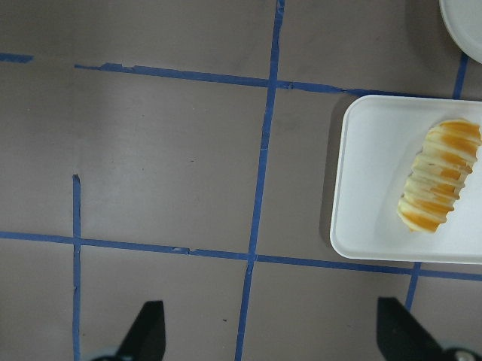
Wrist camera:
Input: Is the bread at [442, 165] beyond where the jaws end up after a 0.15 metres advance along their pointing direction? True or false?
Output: True
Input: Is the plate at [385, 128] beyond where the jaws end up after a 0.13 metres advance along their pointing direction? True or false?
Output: True
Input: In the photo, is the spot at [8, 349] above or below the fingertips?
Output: Below
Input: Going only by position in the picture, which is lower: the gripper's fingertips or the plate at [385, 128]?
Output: The gripper's fingertips
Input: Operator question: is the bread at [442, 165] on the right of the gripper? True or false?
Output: True
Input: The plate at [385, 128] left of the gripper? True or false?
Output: False
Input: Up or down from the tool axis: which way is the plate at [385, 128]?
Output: Up
